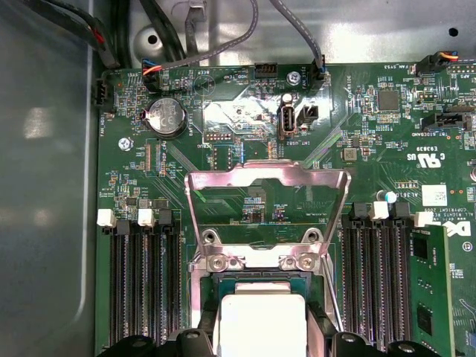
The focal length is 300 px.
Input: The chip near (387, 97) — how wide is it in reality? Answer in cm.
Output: Best guess: 1.1 centimetres.
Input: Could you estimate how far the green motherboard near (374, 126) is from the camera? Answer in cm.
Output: 16.2 centimetres from the camera.
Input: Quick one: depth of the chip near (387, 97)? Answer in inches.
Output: It's about 6.4 inches away.
